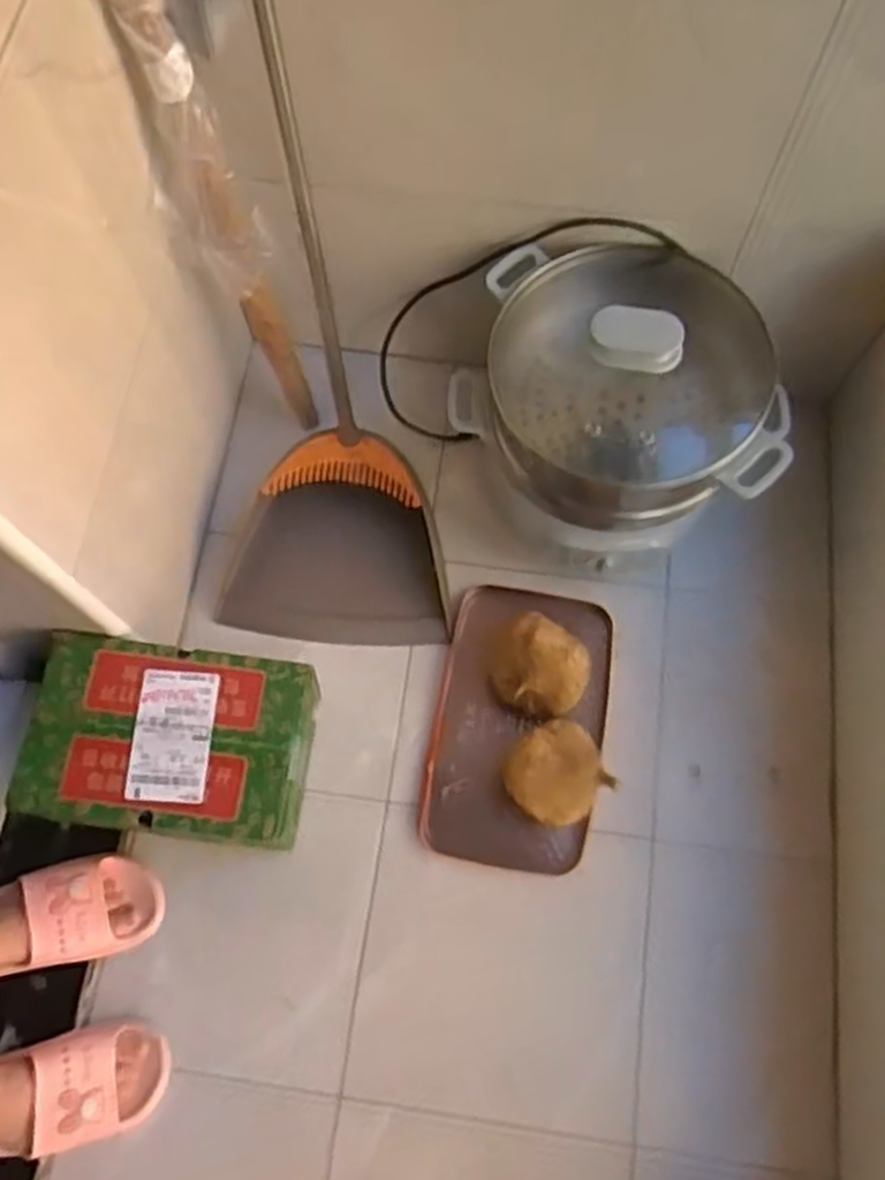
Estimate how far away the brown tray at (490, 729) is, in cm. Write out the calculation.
Edges: (541, 593), (494, 867)
Actual span ~ 31.7 cm
Span in the image = sqrt((541 - 494)**2 + (867 - 593)**2) = 278 px
Focal length ~ 890 px
Depth = focal length * actual span / span in the image = 890 * 31.7 / 278 = 101.5 cm
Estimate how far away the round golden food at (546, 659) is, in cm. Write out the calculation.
Edges: (538, 612), (538, 719)
Actual span ~ 12.1 cm
Span in the image = 719 - 612 = 107 px
Depth = focal length * actual span / span in the image = 890 * 12.1 / 107 = 100.6 cm
